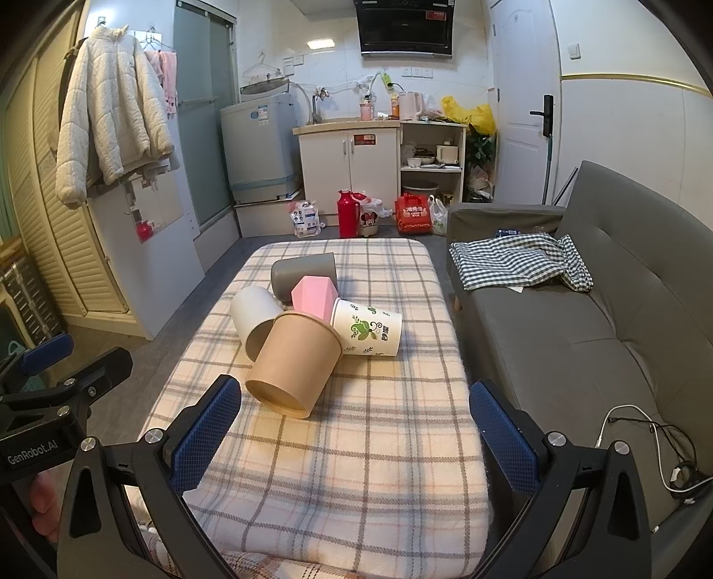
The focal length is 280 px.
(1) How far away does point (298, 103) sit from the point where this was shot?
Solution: 183 centimeters
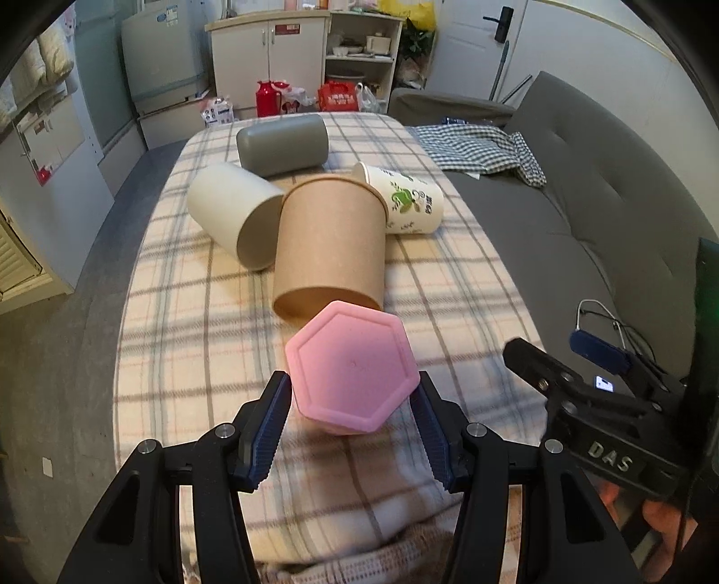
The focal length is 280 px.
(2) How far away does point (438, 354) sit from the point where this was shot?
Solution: 21 centimeters
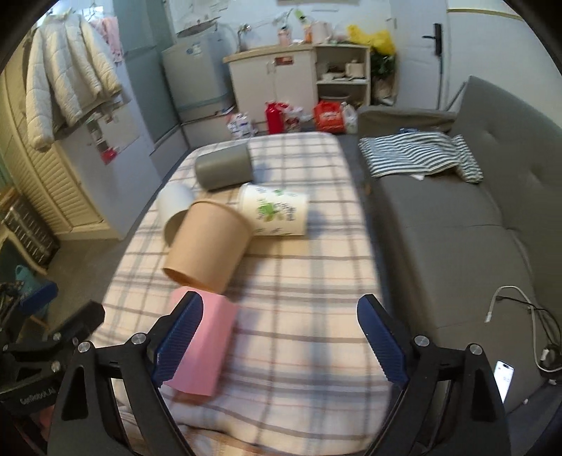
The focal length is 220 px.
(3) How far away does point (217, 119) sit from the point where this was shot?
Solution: 169 centimeters
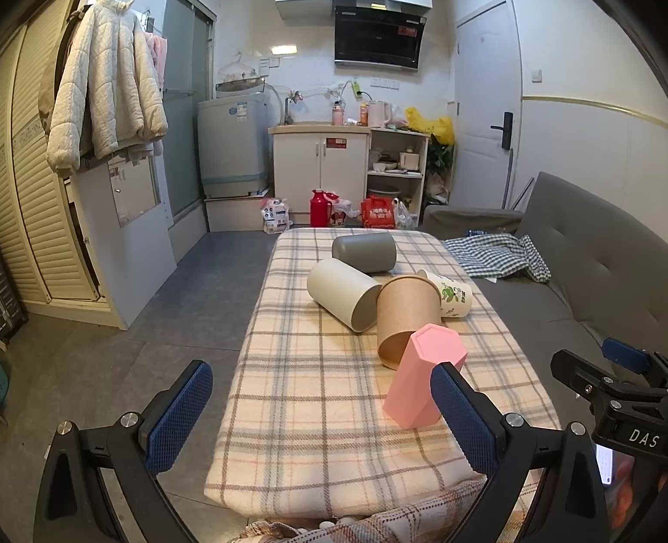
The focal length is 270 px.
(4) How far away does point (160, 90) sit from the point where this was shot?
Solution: 96 centimeters
